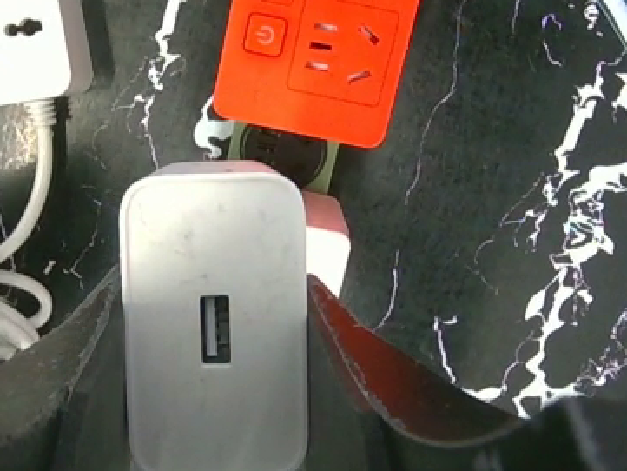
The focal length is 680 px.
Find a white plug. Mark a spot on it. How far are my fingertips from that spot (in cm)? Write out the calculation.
Where the fingertips would meet: pixel (217, 285), depth ~ 14.9 cm
White plug: pixel (209, 232), depth ~ 11.5 cm
Forward = object depth - fingertip depth = 11.5 - 14.9 = -3.4 cm
Right of the fingertips ~ -0.1 cm
Down from the fingertips ~ -1.3 cm
Distance = sqrt(forward**2 + right**2 + down**2) = sqrt((-3.4)**2 + (-0.1)**2 + (-1.3)**2) = 3.6 cm
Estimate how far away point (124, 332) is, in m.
0.115
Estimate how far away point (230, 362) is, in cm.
11.6
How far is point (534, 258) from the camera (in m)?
0.319
